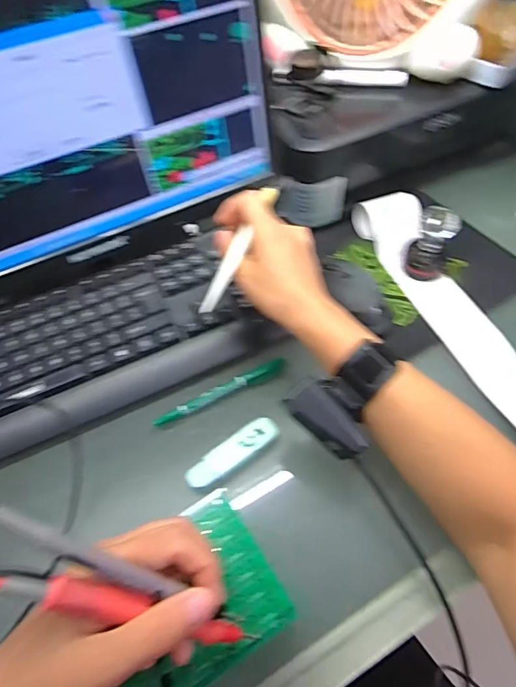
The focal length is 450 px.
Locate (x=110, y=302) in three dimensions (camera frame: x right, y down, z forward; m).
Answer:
(-0.153, -0.043, 0.464)

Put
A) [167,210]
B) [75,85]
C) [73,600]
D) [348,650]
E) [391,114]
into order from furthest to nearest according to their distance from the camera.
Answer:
[391,114] → [167,210] → [75,85] → [348,650] → [73,600]

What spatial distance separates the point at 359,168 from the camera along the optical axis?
550 mm

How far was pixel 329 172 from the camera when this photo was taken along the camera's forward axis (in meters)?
0.51

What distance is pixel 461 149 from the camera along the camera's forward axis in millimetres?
632

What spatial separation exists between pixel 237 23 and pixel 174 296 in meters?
0.26

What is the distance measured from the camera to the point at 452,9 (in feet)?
1.53

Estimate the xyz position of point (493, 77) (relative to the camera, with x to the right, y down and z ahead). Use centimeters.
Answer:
(27.0, -30.6, 51.4)

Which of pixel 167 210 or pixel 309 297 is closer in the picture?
pixel 309 297

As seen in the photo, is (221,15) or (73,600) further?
(221,15)

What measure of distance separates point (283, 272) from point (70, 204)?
46.9cm

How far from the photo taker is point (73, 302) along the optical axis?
46.7 centimetres

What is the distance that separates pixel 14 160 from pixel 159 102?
136mm

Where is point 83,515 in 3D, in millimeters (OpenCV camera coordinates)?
(-145, 143, 371)

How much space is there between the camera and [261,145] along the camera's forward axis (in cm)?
47.9

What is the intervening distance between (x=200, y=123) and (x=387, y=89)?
24.0 centimetres

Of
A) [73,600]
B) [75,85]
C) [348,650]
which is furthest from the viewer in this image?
[75,85]

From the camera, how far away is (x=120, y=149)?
0.41 meters

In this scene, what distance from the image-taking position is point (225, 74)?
422 millimetres

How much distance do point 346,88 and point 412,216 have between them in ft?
0.54

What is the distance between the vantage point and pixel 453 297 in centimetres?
49.2

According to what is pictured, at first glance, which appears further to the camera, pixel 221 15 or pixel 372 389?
pixel 221 15

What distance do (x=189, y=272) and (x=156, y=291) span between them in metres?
0.04
